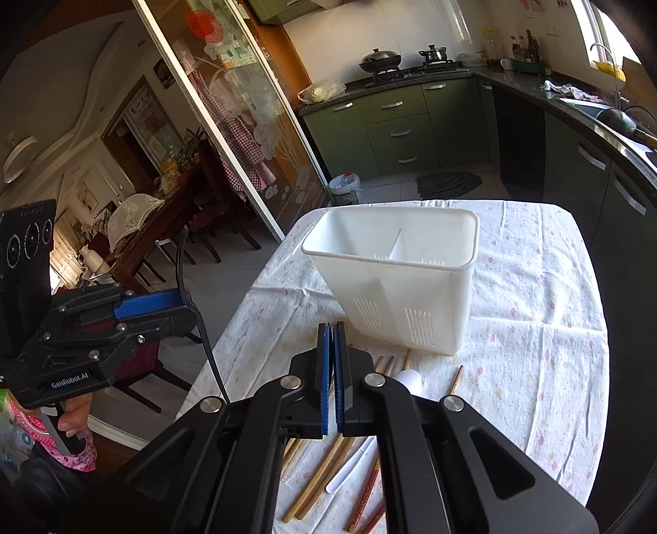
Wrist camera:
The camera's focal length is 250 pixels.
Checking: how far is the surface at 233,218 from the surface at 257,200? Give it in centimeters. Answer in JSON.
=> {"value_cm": 77.8}
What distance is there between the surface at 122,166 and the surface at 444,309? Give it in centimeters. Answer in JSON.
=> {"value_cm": 465.7}
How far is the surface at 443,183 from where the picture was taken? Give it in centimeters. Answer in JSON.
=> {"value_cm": 161.8}
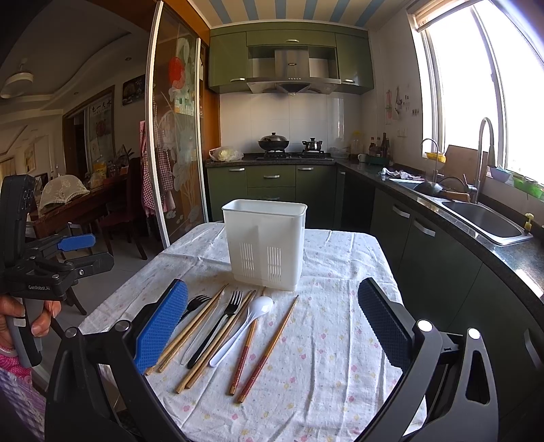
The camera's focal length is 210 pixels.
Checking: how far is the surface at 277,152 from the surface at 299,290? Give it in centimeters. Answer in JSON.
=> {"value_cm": 196.3}
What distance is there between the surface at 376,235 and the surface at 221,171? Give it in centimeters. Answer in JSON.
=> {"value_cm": 149.6}
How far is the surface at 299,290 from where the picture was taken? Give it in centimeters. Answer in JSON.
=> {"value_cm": 38.6}
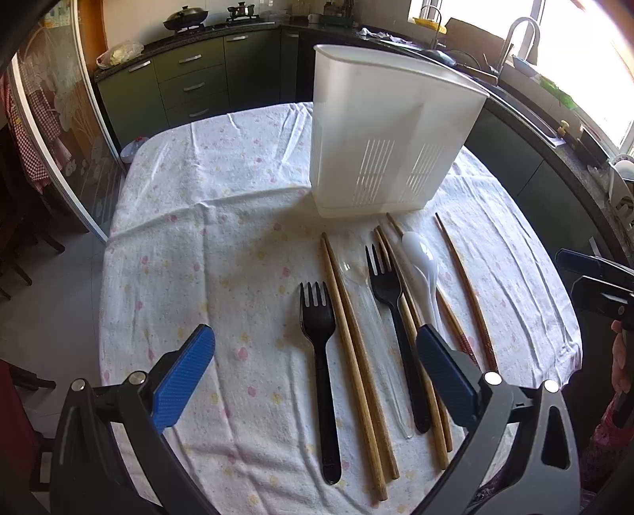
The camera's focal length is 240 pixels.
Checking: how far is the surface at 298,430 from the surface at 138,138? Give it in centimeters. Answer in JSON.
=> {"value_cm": 188.5}
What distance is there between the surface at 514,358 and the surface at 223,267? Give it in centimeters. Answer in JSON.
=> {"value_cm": 30.7}
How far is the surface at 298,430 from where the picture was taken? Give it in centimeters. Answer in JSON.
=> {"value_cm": 14.5}
